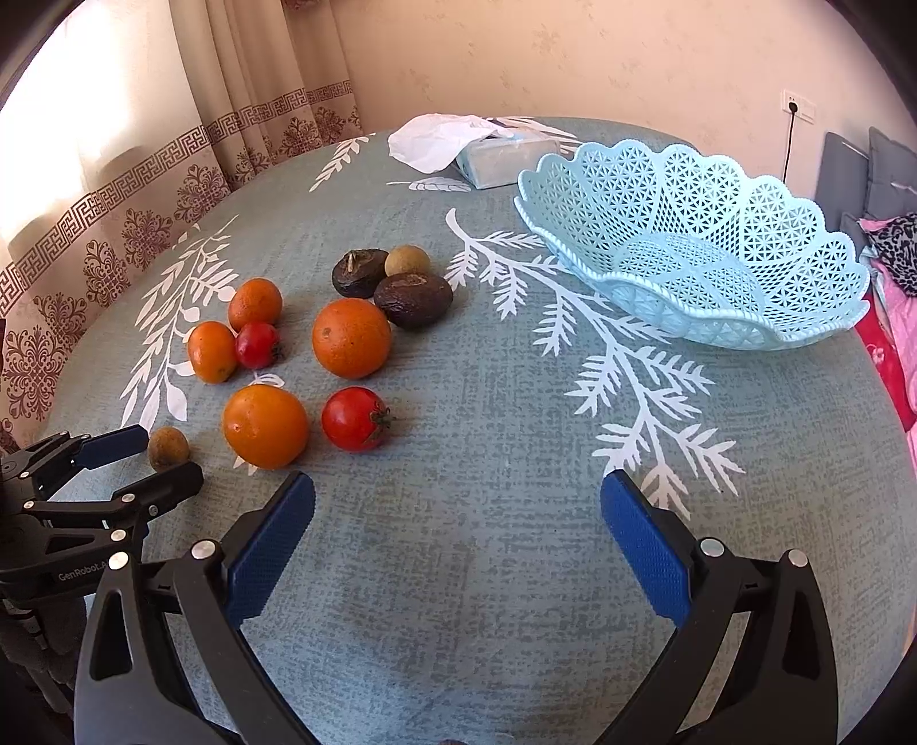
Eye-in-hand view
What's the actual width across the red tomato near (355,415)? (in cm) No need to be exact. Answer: Approximately 3 cm.
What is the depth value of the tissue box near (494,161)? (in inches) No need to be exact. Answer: The depth is 11 in.
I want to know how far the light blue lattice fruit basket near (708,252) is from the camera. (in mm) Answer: That's 183 mm.
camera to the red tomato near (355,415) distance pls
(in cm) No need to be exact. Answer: About 13 cm from the camera.
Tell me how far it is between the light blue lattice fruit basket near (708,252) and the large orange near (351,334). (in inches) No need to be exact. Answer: Just about 9 in.
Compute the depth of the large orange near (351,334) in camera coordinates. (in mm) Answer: I'd say 152 mm.
